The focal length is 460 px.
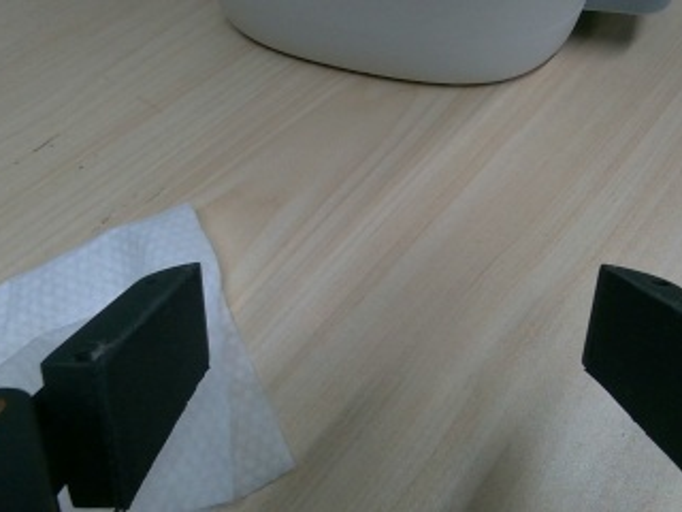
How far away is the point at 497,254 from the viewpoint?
154mm

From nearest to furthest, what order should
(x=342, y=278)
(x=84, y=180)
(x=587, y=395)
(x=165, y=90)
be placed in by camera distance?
(x=587, y=395)
(x=342, y=278)
(x=84, y=180)
(x=165, y=90)

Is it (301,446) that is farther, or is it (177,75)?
(177,75)

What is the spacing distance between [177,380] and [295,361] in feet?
0.191

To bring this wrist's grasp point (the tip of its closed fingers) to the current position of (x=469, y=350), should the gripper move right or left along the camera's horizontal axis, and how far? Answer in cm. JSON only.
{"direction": "right", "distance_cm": 2.6}

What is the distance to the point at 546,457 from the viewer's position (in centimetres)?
12.1

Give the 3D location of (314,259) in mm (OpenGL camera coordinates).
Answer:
(-9, -1, -160)

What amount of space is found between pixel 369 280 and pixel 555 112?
0.359ft

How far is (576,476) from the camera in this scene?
0.118m

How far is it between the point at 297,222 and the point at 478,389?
0.274ft

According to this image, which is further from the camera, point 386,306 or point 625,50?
point 625,50

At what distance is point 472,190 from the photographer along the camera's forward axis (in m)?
0.170

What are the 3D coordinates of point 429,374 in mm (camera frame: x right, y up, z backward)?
(26, -35, -136)

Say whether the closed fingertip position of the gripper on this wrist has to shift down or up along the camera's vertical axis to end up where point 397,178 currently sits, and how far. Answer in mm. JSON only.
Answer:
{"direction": "up", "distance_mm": 37}

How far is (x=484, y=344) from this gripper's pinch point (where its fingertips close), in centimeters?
4.4

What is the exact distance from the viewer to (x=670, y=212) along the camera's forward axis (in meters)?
0.157

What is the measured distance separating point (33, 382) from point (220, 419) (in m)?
0.056

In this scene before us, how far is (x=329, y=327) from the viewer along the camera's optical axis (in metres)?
0.146

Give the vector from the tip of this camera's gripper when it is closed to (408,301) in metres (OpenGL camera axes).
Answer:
(0.008, -0.007, -0.035)

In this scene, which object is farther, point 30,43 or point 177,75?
point 30,43

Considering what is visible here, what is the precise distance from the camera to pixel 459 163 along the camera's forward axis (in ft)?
0.581

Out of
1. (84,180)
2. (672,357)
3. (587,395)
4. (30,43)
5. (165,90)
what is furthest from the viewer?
(30,43)

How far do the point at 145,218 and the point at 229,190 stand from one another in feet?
0.104

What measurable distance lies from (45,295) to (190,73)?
125mm

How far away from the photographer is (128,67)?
229 mm

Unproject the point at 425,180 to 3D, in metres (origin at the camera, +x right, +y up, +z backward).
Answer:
(0.032, 0.029, -0.174)

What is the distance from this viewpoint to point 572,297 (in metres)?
0.144
